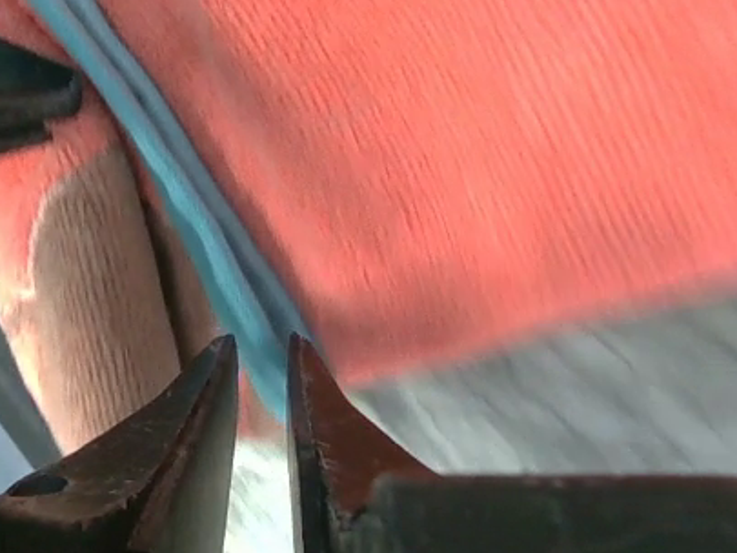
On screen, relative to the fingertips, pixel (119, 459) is lower.
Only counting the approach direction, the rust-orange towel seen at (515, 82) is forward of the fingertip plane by 0.2 inches.
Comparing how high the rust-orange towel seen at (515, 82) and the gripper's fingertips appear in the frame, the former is higher.
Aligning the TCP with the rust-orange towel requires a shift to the right.
